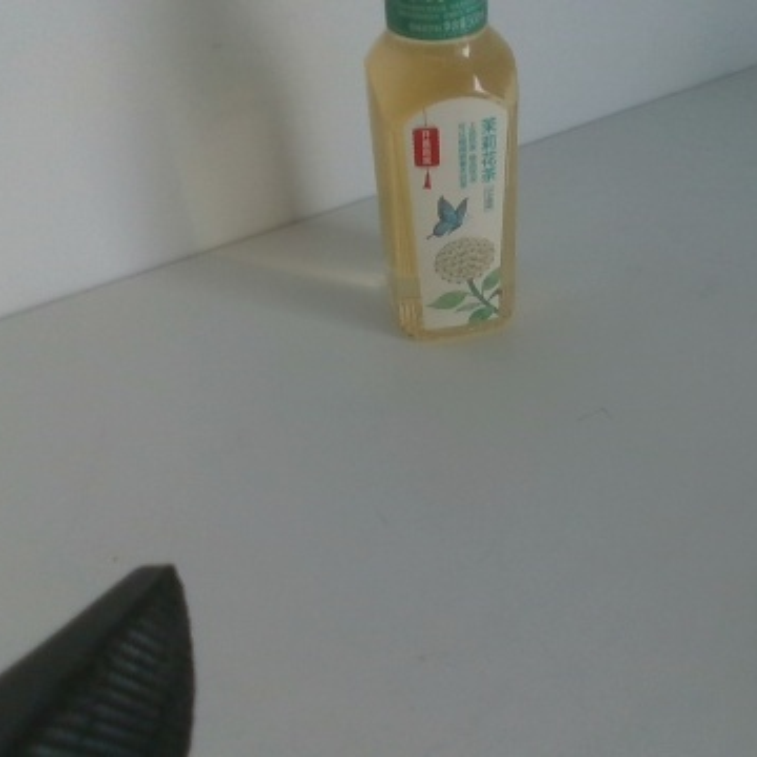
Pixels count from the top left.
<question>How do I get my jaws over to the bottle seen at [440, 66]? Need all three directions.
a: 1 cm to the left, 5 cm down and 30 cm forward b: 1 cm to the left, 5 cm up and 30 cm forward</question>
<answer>b</answer>
